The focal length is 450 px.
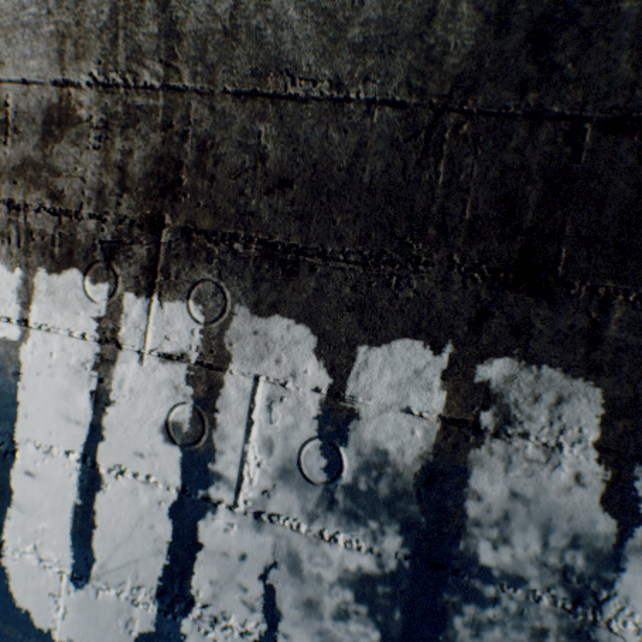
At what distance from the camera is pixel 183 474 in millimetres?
1189

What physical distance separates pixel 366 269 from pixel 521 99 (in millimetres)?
472

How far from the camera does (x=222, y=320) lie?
1.15 metres

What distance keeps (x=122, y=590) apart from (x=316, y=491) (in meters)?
0.64

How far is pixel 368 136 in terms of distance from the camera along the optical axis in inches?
40.6

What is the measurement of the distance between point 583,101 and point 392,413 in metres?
0.76

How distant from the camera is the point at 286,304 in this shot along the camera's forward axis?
1.10m

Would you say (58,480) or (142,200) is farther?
(58,480)

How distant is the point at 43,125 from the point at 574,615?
5.87 feet

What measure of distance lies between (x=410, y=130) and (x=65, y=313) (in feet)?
3.40

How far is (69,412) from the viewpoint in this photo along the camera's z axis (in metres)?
1.29

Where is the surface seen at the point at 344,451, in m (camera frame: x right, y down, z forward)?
(0.06, 0.31, 1.06)

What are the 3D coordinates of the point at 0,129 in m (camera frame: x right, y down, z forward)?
(-0.92, -0.55, 1.34)

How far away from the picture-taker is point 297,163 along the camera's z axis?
1.09 m

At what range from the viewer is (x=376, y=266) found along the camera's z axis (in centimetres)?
104

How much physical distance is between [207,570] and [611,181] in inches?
51.4

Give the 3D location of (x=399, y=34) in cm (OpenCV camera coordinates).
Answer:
(17, -62, 98)

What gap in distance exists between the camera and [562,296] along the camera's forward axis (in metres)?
0.93

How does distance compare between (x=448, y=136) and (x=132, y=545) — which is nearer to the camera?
(x=448, y=136)

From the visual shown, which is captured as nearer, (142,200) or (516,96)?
(516,96)

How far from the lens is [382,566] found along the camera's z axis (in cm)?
104

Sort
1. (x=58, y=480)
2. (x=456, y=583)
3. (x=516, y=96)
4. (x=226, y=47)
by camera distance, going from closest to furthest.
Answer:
(x=516, y=96) < (x=456, y=583) < (x=226, y=47) < (x=58, y=480)

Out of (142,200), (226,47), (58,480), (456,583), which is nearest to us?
(456,583)
